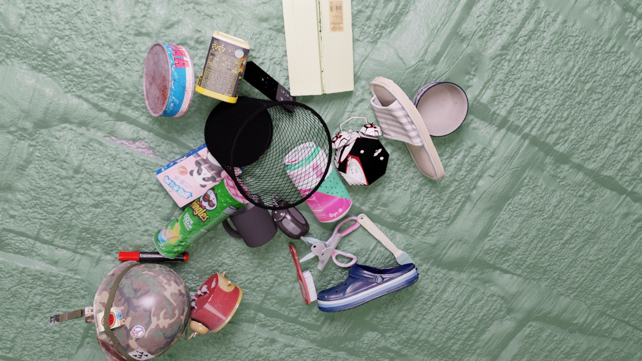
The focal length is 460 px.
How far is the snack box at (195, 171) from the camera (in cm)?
95.3
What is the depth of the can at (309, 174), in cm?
97.9
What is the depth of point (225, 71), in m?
0.795
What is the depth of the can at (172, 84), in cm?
82.1
